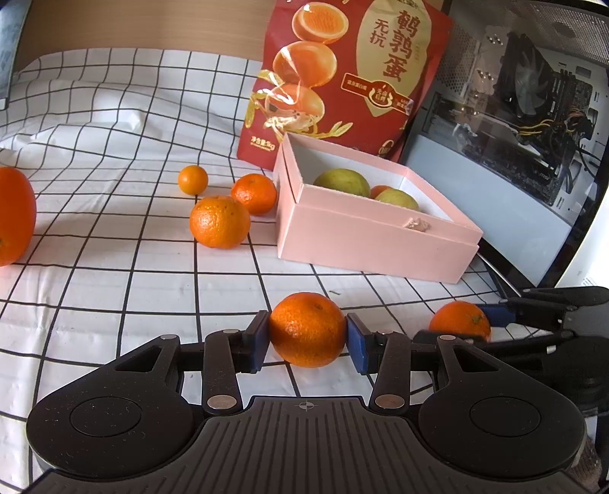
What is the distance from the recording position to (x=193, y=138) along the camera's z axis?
1.223ft

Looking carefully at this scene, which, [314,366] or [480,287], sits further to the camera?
[480,287]

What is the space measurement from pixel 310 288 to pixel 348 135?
0.261 meters

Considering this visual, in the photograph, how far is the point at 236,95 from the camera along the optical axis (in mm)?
407

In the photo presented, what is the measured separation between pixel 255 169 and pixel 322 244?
0.739 ft

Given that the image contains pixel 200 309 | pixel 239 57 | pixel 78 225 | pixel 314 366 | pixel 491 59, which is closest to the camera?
pixel 314 366

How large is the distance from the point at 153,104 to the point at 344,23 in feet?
0.971

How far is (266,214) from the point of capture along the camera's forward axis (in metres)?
0.294

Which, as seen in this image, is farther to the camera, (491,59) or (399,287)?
(491,59)

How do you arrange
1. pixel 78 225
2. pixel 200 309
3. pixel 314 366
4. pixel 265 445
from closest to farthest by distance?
pixel 265 445
pixel 314 366
pixel 200 309
pixel 78 225

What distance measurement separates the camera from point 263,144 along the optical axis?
1.305 feet

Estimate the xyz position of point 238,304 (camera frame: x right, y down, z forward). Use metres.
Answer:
(-0.044, 0.035, 0.181)

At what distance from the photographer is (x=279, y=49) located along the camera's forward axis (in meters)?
0.322

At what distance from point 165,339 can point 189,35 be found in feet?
1.508

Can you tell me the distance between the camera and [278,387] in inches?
5.47

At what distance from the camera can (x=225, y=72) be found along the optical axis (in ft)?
1.235

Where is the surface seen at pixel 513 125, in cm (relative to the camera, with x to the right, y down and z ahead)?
(28.9, -17.6, 28.8)

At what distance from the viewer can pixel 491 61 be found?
278 mm

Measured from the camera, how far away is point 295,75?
33.8 cm

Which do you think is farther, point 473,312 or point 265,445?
point 473,312

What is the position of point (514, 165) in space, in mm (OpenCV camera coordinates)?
(283, -117, 296)

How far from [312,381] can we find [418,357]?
3.04 inches

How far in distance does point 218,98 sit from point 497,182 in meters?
0.432
